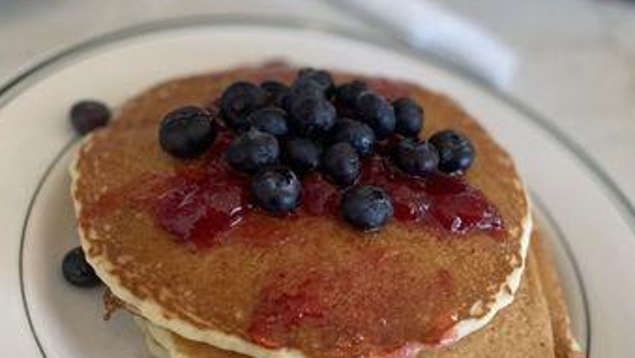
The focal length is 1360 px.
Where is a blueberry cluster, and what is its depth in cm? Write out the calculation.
Location: (315, 139)
Edges: (162, 124), (472, 154)
Span in pixels = √((472 − 162)² + (154 − 124)²) = 311 px
Physical span ≈ 10.0 cm
Distance from the camera = focal length × physical span ÷ span in pixels = 1360 × 10.0 ÷ 311 = 43.7 cm
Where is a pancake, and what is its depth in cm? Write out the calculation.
Location: (296, 253)
Edges: (75, 208), (517, 287)
Span in pixels = √((517 − 75)² + (287 − 208)²) = 449 px
Physical span ≈ 13.8 cm
Distance from the camera = focal length × physical span ÷ span in pixels = 1360 × 13.8 ÷ 449 = 41.8 cm
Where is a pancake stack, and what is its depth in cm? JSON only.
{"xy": [330, 293], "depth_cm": 41.1}
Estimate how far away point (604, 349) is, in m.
0.442
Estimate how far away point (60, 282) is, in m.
0.432
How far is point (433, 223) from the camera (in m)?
0.433
